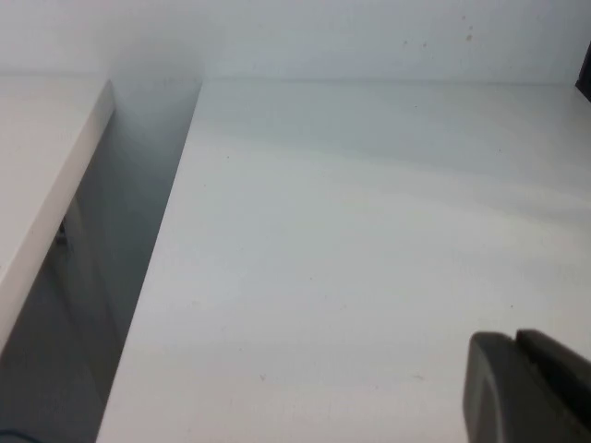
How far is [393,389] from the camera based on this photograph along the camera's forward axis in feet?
0.942

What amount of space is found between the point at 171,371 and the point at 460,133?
33.7 cm

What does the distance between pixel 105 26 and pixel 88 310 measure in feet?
1.062

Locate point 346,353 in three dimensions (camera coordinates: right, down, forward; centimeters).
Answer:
(3.0, 6.8, 30.4)

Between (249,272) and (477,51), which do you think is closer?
(249,272)

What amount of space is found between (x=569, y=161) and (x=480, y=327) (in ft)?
0.710

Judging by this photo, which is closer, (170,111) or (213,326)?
(213,326)

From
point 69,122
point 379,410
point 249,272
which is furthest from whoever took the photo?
point 69,122

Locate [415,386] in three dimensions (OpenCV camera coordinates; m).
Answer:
(0.063, 0.081, 0.289)

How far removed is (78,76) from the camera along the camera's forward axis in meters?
0.569

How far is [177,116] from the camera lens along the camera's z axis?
0.599 metres

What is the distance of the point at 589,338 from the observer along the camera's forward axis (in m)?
0.314

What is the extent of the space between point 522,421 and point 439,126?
0.459 m

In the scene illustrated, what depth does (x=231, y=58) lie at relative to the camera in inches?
22.04

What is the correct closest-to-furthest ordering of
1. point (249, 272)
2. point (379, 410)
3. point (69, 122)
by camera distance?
point (379, 410) → point (249, 272) → point (69, 122)

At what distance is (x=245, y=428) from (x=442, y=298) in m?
0.144

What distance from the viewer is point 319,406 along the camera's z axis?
10.98 inches

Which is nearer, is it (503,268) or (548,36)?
(503,268)

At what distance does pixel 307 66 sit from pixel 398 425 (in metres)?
0.395

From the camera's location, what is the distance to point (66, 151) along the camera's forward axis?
18.04 inches

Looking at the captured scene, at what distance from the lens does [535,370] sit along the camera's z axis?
0.092 meters

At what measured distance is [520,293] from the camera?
34.3 centimetres

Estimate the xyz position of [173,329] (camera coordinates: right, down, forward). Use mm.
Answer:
(-67, 57, 315)
